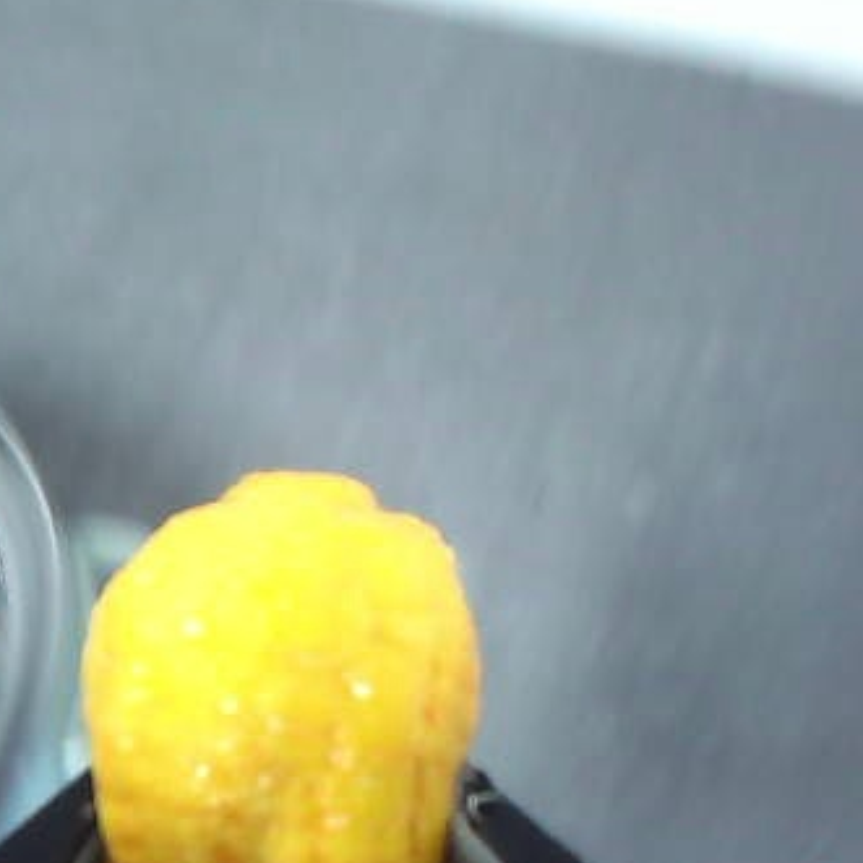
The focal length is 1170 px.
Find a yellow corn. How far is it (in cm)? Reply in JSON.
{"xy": [282, 726], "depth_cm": 10.0}
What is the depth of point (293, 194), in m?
0.564
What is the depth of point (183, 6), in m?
0.627
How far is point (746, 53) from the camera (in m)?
0.605
